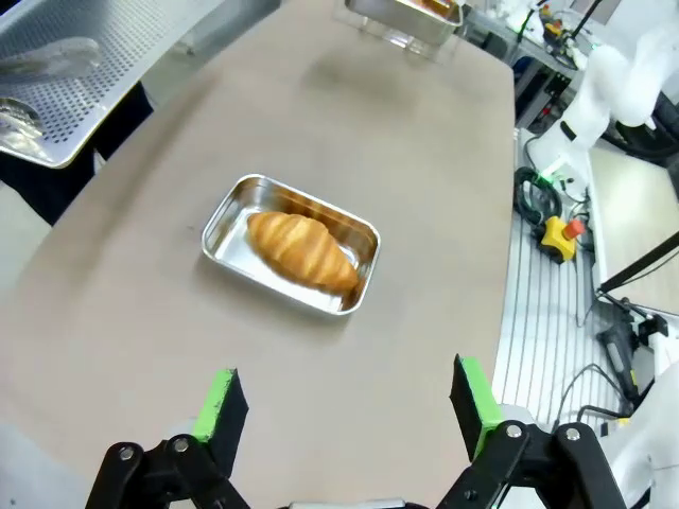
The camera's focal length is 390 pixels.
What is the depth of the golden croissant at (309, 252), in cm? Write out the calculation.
Real span ≈ 14.0 cm
Opposite edges: (248, 226), (356, 272)
Span in the image = √((356 − 248)² + (272 − 226)²) = 117 px
Depth = focal length × real span ÷ span in the image = 390 × 14.0 ÷ 117 = 46.7 cm
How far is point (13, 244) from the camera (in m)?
1.186
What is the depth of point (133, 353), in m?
0.362
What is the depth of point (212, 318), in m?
0.406
